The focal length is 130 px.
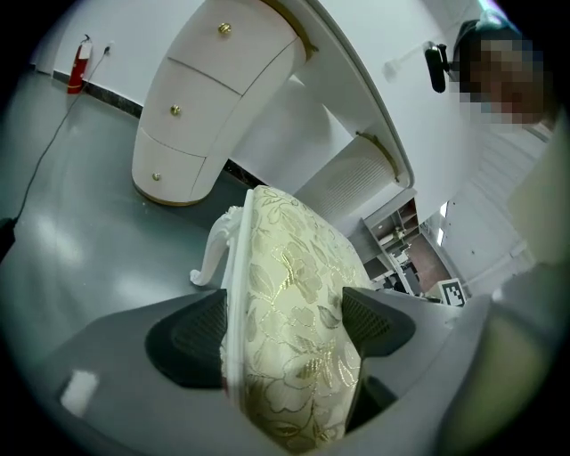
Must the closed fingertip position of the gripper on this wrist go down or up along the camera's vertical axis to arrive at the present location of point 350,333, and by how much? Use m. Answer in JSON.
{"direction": "down", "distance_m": 0.021}

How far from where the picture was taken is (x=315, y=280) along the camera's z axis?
9.4 cm

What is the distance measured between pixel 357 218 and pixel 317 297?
1.44m

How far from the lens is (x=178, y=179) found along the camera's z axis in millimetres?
389

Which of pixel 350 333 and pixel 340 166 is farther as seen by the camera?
pixel 340 166

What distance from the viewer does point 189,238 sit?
1.480ft

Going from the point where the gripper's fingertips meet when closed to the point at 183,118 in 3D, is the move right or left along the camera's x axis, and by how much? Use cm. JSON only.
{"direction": "left", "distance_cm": 27.8}

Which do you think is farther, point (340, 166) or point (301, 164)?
point (301, 164)

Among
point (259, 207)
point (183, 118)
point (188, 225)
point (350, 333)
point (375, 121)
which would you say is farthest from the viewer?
point (188, 225)

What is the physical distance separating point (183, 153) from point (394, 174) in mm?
832

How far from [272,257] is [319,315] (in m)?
0.05

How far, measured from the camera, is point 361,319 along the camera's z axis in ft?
0.21

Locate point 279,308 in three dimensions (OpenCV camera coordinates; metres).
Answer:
(-0.003, 0.047, 0.070)

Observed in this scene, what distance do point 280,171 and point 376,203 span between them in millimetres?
994

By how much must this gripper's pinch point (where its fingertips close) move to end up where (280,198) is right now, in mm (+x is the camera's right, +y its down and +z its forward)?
(-13, -79, 10)

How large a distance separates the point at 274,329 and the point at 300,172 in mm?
1002

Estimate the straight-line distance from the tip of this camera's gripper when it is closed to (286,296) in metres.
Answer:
0.04

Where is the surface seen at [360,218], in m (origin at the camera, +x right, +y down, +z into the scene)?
(0.794, -0.081, 1.313)

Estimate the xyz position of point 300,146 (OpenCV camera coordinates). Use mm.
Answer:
(103, -532, 815)

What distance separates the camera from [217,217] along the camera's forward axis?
0.61 m

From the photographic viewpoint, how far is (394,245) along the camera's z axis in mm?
1556

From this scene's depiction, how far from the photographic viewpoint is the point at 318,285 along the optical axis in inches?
3.66

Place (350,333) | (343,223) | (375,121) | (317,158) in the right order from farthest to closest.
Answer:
(343,223) → (317,158) → (375,121) → (350,333)

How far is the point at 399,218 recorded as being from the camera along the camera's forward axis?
46.89 inches

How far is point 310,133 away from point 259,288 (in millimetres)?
950

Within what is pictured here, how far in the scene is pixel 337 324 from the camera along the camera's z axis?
0.08m
